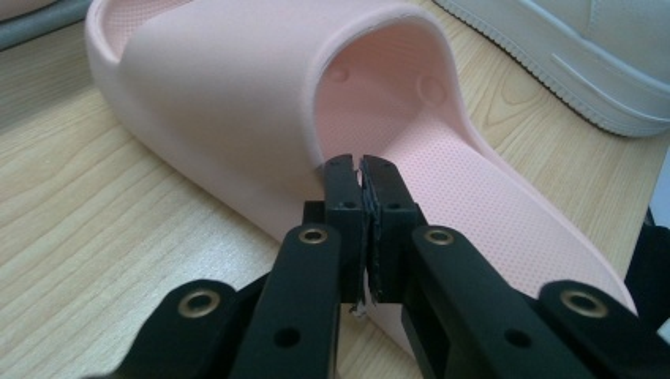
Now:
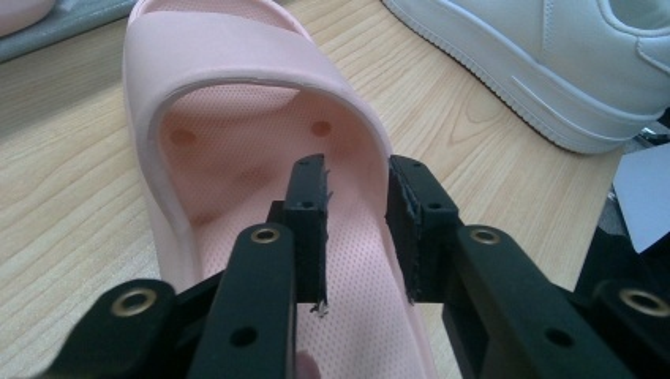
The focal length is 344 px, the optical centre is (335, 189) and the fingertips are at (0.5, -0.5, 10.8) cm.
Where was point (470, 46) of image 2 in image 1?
[506, 23]
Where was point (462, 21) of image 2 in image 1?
out of view
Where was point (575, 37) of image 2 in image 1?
[630, 6]
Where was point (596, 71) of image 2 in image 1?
[651, 44]
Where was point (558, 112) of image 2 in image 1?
[603, 92]
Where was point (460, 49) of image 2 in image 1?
[495, 27]
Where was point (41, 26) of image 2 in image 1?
[49, 10]
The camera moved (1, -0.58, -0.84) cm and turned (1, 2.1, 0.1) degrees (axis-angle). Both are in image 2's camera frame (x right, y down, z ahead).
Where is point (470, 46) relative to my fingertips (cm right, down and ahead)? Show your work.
Same point in image 1: (506, 23)
Lens distortion: small
Corrected for the turn = (506, 23) rotated by (-1, -2.1, -0.1) degrees = (489, 33)
Parallax in x = 489 - 470 = 19 px
Pixels from centre = 489 - 335 = 154 px
Depth = (focal length × move right - pixels from centre × move ahead) / parallax = (344 × 1 - 154 × (-0.84)) / 19 = (344 - (-129.36)) / 19 = 473.36 / 19 = 24.9 cm
Right of the camera ≈ 9.8 cm
Down from the camera ≈ -10.5 cm
Offset = (right, down, depth) - fingertips = (9.8, -10.5, 24.9) - (0.5, -0.5, 10.8) = (9.3, -10.0, 14.1) cm
Between the fingers? no
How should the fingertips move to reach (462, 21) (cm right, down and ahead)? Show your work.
Same point in image 1: out of view, so can't triangulate
Estimated depth ≈ 23.7 cm
Right of the camera = (x - centre x) × depth / focal length = (462 - 335) × 23.7 / 344 = 8.7 cm
Down from the camera = (y - centre y) × depth / focal length = (21 - 189) × 23.7 / 344 = -11.6 cm
Offset = (right, down, depth) - fingertips = (8.7, -11.6, 23.7) - (0.5, -0.5, 10.8) = (8.2, -11.1, 12.9) cm
Between the fingers? no
